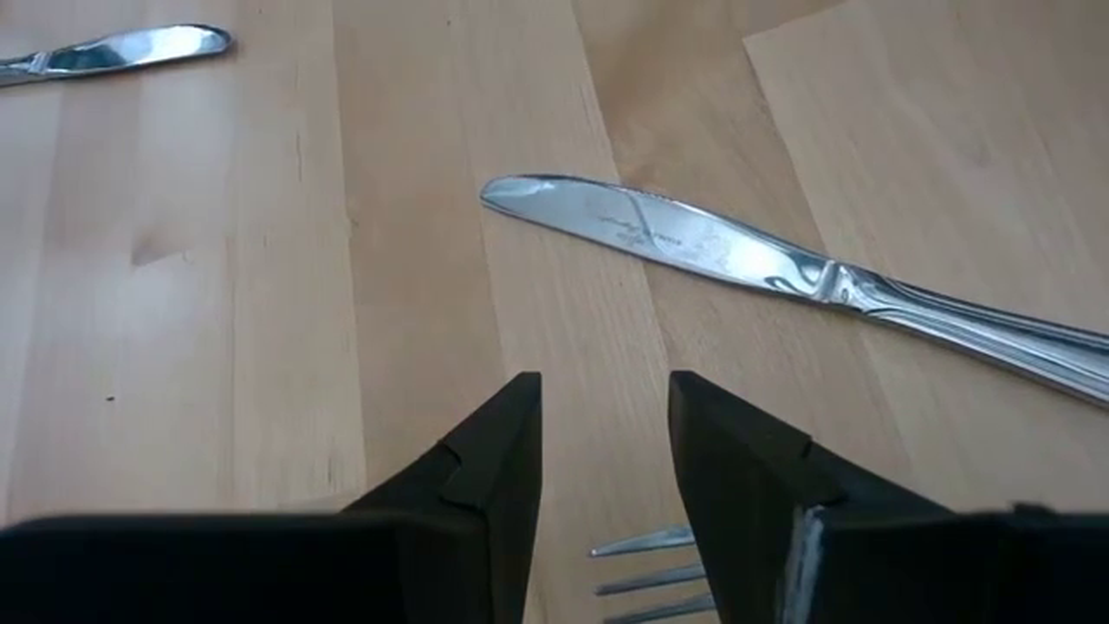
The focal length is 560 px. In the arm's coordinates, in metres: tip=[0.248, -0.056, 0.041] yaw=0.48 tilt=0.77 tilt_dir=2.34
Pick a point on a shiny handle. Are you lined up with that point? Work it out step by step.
Shiny handle: at (1057, 352)
Where the gripper would land, going straight down: (634, 437)
Gap right in the image ≈ 0.097 m
Gap up in the image ≈ 0.015 m
Image right, in the arm's axes = (cos(yaw), sin(yaw)) = (cos(0.48), sin(0.48)) = (0.887, 0.462)
Image up, in the arm's axes = (-sin(yaw), cos(yaw)) = (-0.462, 0.887)
Move = gap right · image right + gap up · image up = 0.097 · (0.887, 0.462) + 0.015 · (-0.462, 0.887) = (0.079, 0.058) m
Goal = tip + move = (0.248, -0.056) + (0.079, 0.058) = (0.327, 0.002) m
Length of the move = √(0.079² + 0.058²) = 0.098 m
Lined up (within 0.02 m)? 0.098 ≥ 0.02, so no
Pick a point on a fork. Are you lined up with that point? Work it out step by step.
Fork: at (676, 536)
Where the gripper would land, going straight down: (634, 437)
Gap right in the image ≈ 0.009 m
Gap up in the image ≈ -0.024 m
Image right, in the arm's axes = (cos(yaw), sin(yaw)) = (cos(0.48), sin(0.48)) = (0.887, 0.462)
Image up, in the arm's axes = (-sin(yaw), cos(yaw)) = (-0.462, 0.887)
Move = gap right · image right + gap up · image up = 0.009 · (0.887, 0.462) + (-0.024) · (-0.462, 0.887) = (0.019, -0.017) m
Goal = tip + move = (0.248, -0.056) + (0.019, -0.017) = (0.267, -0.073) m
Length of the move = √(0.019² + (-0.017)²) = 0.025 m
Lined up (within 0.02 m)? 0.025 ≥ 0.02, so no
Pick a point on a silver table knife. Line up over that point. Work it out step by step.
Silver table knife: at (151, 45)
Where the gripper would land, going straight down: (634, 437)
Gap right in the image ≈ -0.201 m
Gap up in the image ≈ 0.173 m
Image right, in the arm's axes = (cos(yaw), sin(yaw)) = (cos(0.48), sin(0.48)) = (0.887, 0.462)
Image up, in the arm's axes = (-sin(yaw), cos(yaw)) = (-0.462, 0.887)
Move = gap right · image right + gap up · image up = -0.201 · (0.887, 0.462) + 0.173 · (-0.462, 0.887) = (-0.258, 0.061) m
Goal = tip + move = (0.248, -0.056) + (-0.258, 0.061) = (-0.010, 0.005) m
Length of the move = √((-0.258)² + 0.061²) = 0.265 m
Lined up to begin with (within 0.02 m)? 0.265 ≥ 0.02, so no
